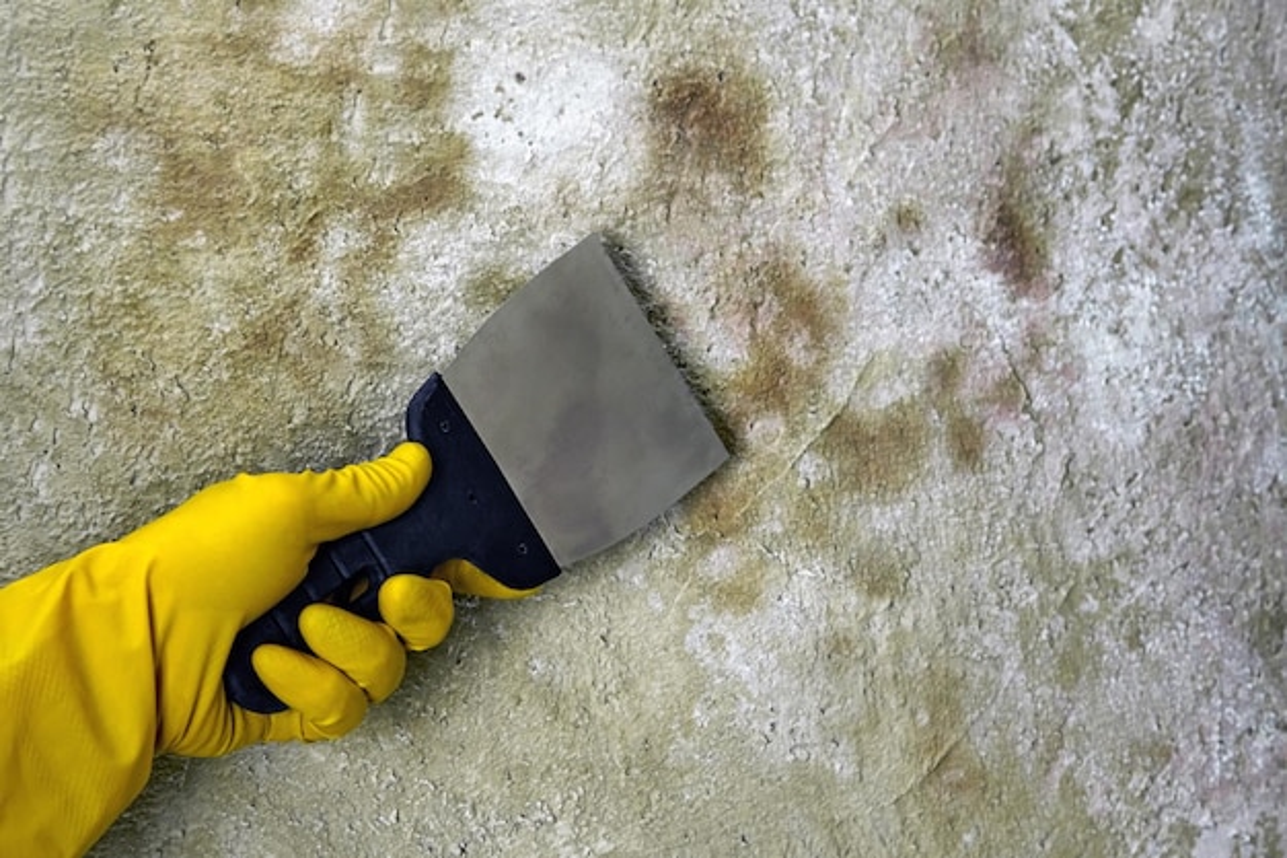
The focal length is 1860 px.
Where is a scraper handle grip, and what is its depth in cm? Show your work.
Location: (406, 544)
Endpoints: (225, 684), (500, 474)
Span in pixels = √((500 − 225)² + (684 − 474)²) = 346 px
Actual span ≈ 13.4 cm
Distance = focal length × actual span ÷ span in pixels = 1860 × 13.4 ÷ 346 = 72.0 cm
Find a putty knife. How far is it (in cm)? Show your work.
Location: (521, 453)
Endpoints: (229, 696), (656, 342)
Span in pixels = √((656 − 229)² + (696 − 342)²) = 555 px
Actual span ≈ 21.3 cm
Distance = focal length × actual span ÷ span in pixels = 1860 × 21.3 ÷ 555 = 71.4 cm
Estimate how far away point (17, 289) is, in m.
0.729
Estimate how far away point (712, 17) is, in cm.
72.0
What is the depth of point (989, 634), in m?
0.739
